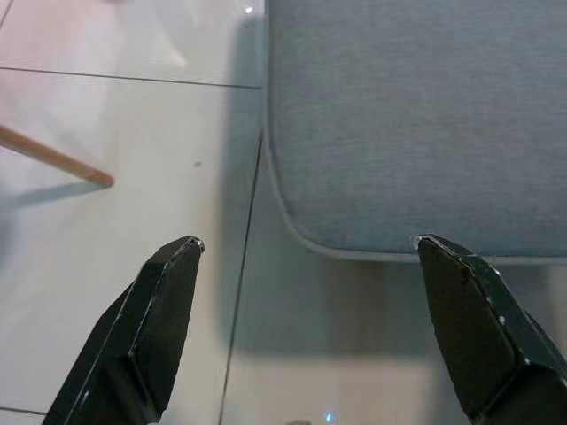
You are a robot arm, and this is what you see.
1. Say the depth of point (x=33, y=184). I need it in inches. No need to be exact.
26 inches
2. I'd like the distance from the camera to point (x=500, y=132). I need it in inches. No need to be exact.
11 inches
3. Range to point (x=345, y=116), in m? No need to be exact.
0.28 metres
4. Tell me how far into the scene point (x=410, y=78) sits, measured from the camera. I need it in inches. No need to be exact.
11 inches
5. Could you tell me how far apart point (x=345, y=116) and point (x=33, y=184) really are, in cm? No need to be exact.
63 centimetres
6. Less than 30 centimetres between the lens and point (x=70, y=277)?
Nope
